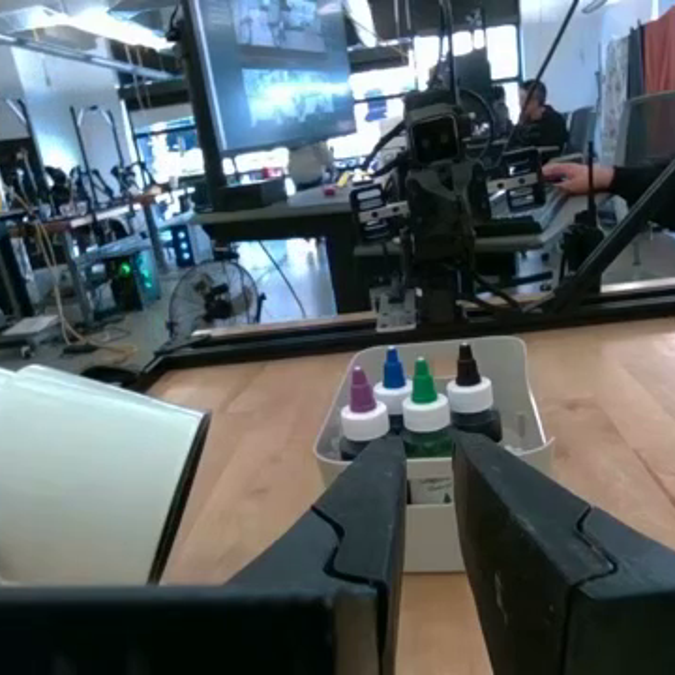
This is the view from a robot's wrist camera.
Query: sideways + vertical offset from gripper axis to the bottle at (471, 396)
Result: 5.2 cm to the right, then 9.8 cm down.
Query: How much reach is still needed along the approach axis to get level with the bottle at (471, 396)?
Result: 23.6 cm.
